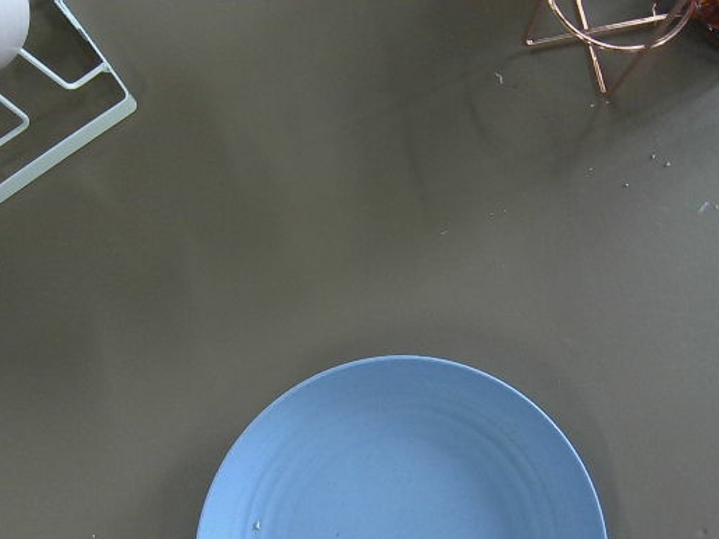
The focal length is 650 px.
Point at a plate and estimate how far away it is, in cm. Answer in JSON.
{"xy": [403, 517], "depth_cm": 37.8}
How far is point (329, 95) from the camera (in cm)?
40.4
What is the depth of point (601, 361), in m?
0.393
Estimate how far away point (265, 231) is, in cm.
39.5
